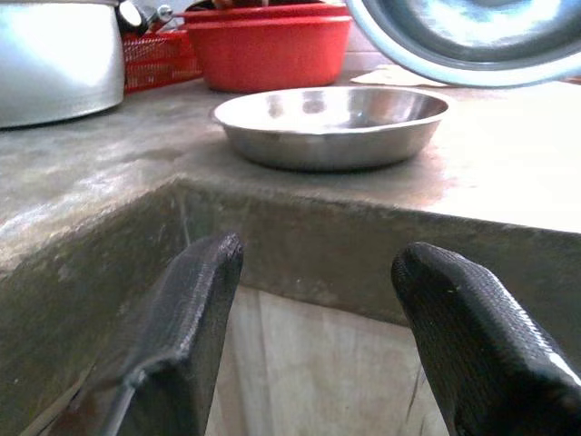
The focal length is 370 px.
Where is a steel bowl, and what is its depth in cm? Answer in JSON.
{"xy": [354, 113], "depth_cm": 32.0}
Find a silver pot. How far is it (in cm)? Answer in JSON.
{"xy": [61, 49], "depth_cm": 36.1}
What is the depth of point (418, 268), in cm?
8.9
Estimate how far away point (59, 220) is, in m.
0.186
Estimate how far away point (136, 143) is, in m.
0.318
